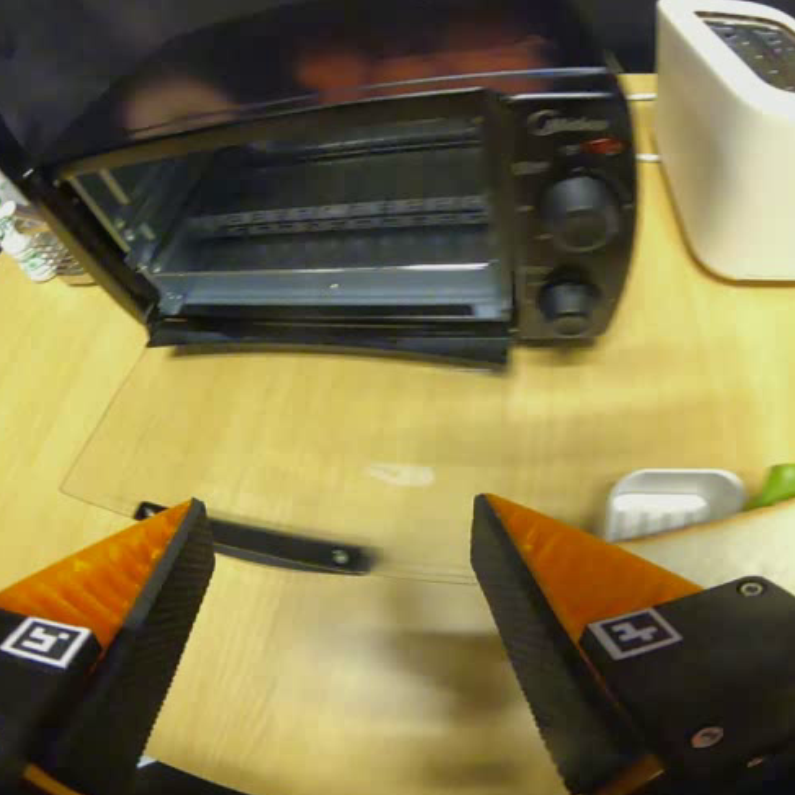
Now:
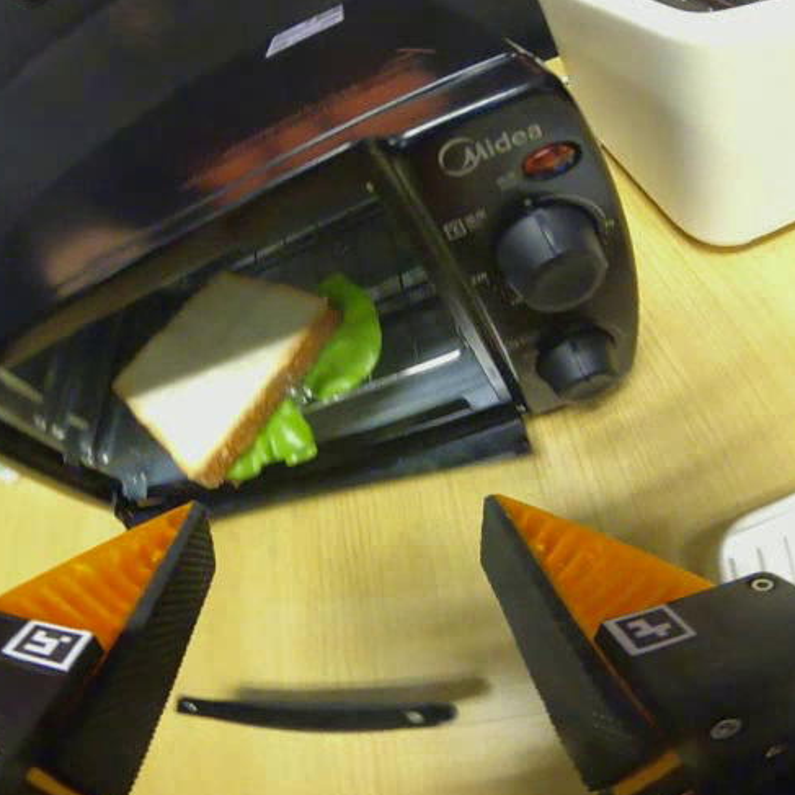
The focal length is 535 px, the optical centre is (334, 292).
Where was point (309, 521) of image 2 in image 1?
[309, 372]
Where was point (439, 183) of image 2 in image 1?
[524, 134]
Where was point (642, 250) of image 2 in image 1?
[650, 246]
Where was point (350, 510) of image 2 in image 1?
[346, 371]
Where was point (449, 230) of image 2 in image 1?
[518, 168]
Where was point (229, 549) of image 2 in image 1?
[230, 382]
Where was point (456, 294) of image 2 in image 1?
[502, 221]
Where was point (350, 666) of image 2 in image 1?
[298, 507]
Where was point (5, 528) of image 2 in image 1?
[13, 327]
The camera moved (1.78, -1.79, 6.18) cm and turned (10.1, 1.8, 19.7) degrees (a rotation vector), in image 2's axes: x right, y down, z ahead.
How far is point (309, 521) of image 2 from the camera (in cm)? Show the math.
Match in image 1: (309, 372)
Lens distortion: too large to triangulate
Depth by eye ~ 25.9 cm
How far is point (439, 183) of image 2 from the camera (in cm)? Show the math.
Match in image 1: (524, 134)
Lens distortion: too large to triangulate
Depth by eye ~ 13.2 cm
